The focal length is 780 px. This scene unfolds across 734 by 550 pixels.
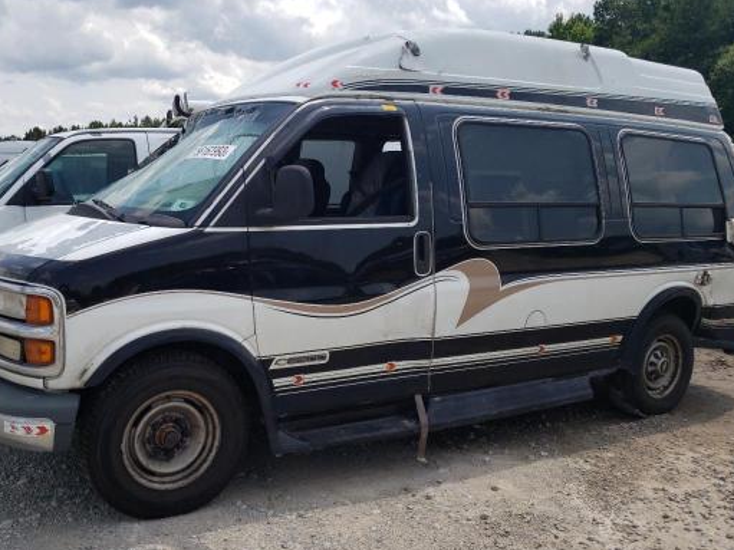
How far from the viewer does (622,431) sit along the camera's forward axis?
19.1ft

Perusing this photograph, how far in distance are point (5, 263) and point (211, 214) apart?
109cm

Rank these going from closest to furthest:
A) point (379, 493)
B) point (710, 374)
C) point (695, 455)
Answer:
point (379, 493) → point (695, 455) → point (710, 374)

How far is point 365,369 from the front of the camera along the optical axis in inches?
177

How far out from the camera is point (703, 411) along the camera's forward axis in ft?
21.0

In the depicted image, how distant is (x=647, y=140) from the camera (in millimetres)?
5943

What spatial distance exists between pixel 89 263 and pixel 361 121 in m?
1.80

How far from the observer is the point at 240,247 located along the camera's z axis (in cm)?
404

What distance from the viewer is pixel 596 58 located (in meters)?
5.96

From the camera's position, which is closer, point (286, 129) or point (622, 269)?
point (286, 129)

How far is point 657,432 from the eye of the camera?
19.1 ft

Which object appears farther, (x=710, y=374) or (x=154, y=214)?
(x=710, y=374)

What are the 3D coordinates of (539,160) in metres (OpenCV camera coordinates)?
(1.14, -0.76, 5.25)

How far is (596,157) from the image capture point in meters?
5.56

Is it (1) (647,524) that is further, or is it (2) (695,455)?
(2) (695,455)

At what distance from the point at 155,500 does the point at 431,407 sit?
5.68 feet

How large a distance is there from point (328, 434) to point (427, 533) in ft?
2.51

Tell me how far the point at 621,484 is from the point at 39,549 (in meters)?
3.29

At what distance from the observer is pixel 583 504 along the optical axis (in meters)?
4.47

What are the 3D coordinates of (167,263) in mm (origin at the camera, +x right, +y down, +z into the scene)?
(-991, -57, 3845)

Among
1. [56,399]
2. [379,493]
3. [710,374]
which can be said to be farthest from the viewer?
[710,374]

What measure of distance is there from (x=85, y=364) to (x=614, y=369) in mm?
3796

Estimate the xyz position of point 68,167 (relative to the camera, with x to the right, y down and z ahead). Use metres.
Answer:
(-2.91, -1.05, 7.51)
